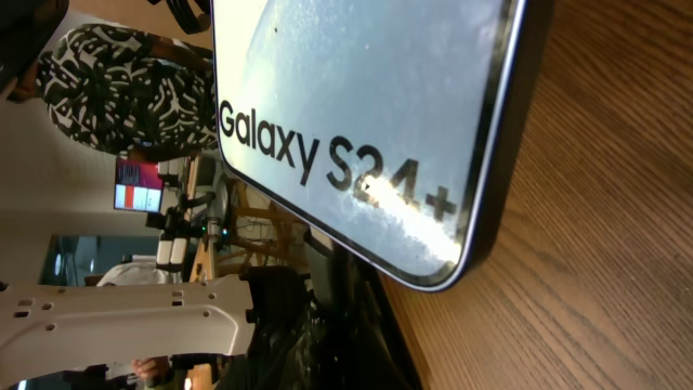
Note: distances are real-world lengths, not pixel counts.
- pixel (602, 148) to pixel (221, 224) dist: 186.0 cm.
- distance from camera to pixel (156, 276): 197.6 cm.
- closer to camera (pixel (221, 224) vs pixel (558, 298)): Pixel (558, 298).
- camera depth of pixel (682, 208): 19.6 cm.
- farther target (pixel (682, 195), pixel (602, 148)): Pixel (602, 148).
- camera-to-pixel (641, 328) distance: 20.8 cm.
